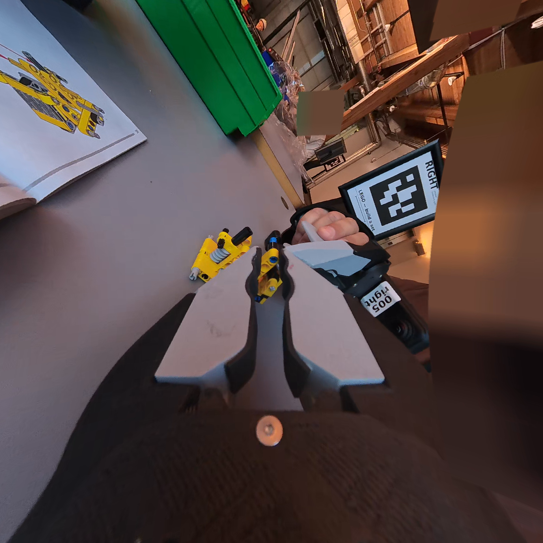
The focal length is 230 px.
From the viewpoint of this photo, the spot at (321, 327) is 0.080 m away.
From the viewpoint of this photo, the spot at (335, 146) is 2.458 m away.
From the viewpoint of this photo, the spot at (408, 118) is 4.927 m away.
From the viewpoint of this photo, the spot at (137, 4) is 0.292 m away.
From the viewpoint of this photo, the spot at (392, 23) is 4.342 m away.
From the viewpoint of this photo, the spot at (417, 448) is 0.050 m away.
